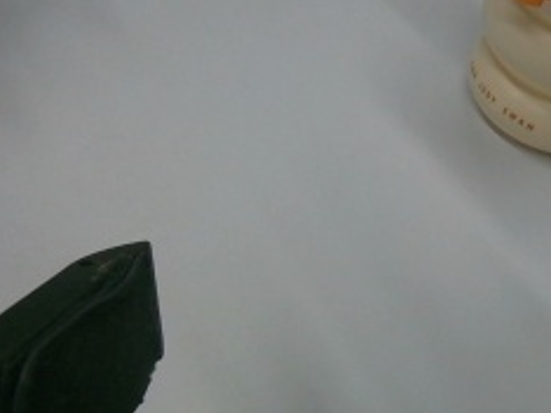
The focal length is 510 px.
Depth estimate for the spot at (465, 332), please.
19.1 cm.
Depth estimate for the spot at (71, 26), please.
33.6 cm.
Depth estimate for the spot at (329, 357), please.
19.2 cm.
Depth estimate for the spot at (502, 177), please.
23.7 cm.
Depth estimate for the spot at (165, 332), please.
20.6 cm.
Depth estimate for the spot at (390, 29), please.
31.5 cm.
